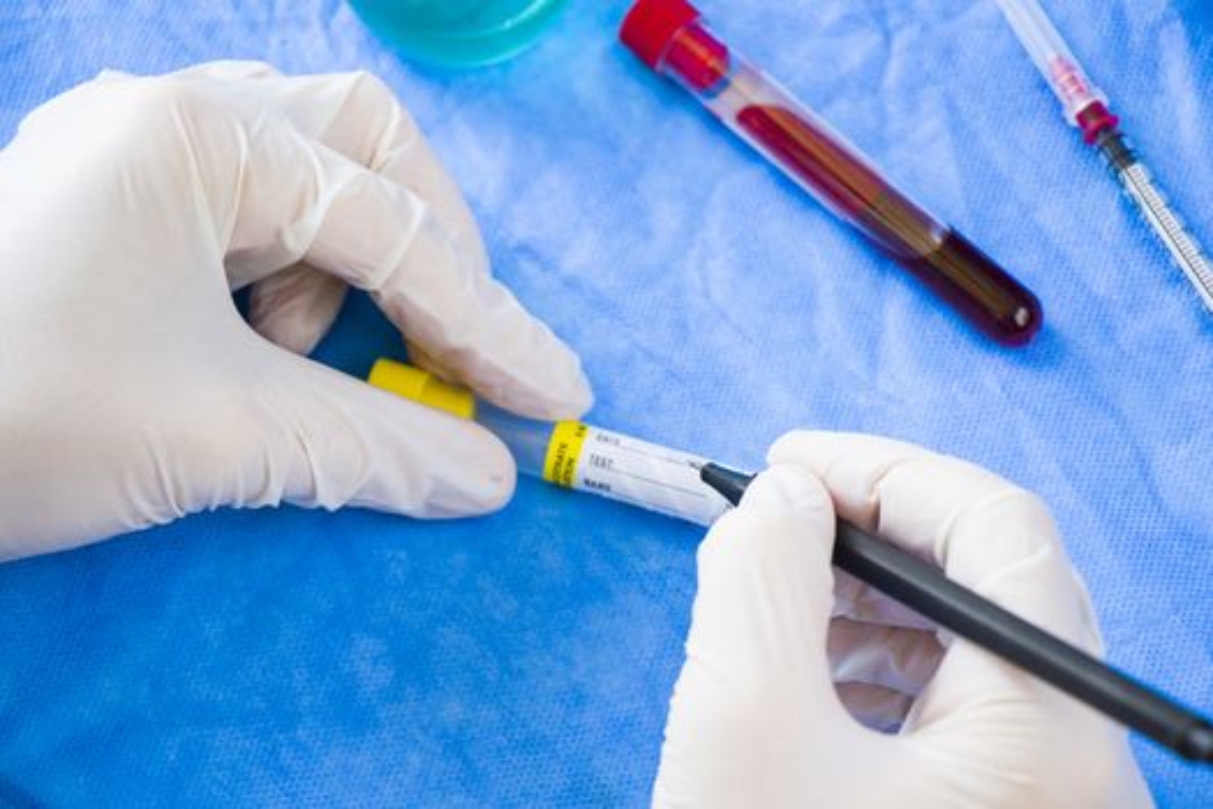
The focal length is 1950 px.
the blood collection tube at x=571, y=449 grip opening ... 1 centimeter
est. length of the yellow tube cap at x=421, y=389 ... 2 centimeters
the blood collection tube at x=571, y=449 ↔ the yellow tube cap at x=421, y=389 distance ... 3 centimeters
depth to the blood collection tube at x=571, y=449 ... 34 centimeters
